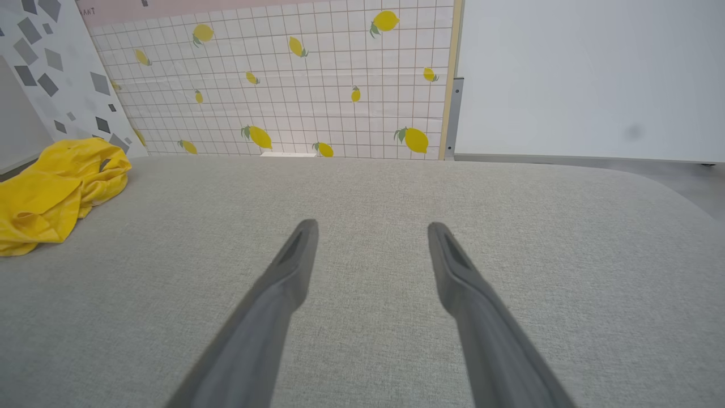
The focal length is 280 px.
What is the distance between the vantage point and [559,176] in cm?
41.4

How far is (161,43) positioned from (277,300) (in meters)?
1.208

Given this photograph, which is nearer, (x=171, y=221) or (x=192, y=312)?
(x=192, y=312)

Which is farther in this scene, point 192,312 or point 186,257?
point 186,257

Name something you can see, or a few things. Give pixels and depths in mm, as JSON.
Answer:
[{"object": "garment", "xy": [54, 193], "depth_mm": 360}]

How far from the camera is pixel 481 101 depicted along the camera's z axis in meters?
1.013

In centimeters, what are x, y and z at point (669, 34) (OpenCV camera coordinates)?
(94.7, -52.1, 80.5)

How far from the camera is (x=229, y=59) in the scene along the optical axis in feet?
2.987

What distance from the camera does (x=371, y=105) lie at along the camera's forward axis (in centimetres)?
91.7

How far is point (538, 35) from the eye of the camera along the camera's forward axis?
876 mm

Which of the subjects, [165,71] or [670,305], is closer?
[670,305]

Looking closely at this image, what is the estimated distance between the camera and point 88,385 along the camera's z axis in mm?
207

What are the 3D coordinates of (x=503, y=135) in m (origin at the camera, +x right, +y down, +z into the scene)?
(0.536, -0.260, 1.068)

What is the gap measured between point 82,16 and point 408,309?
1413mm

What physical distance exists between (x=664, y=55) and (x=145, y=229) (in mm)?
1419

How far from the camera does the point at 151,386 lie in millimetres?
205

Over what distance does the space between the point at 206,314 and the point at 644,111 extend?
138.3 centimetres

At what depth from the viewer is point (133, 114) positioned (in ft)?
3.585
